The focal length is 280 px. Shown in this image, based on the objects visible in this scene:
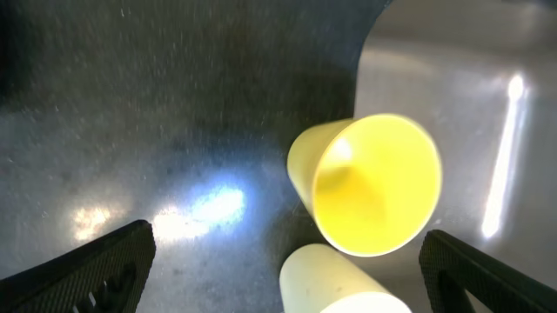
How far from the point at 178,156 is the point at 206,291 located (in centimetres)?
10.9

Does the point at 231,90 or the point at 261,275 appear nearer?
the point at 231,90

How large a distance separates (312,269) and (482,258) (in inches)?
5.43

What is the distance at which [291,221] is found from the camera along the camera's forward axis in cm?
23.1

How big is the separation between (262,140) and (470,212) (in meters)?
0.230

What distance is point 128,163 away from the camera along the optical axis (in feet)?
0.624

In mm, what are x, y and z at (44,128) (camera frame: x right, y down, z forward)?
(-142, -18, 174)

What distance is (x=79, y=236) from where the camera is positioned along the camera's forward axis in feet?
0.617

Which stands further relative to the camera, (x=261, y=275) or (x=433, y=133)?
(x=433, y=133)

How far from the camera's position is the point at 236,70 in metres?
0.203

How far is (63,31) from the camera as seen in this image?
6.66 inches

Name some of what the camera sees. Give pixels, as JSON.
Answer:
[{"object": "yellow cup", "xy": [374, 186]}]

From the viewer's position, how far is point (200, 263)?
0.215 m

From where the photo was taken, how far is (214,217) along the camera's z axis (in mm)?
212

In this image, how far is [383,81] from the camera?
24.0 cm

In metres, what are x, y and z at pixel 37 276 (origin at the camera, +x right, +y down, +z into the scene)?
(-0.053, 0.027, 0.063)

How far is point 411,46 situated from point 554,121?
166 mm

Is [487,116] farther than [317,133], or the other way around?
[487,116]
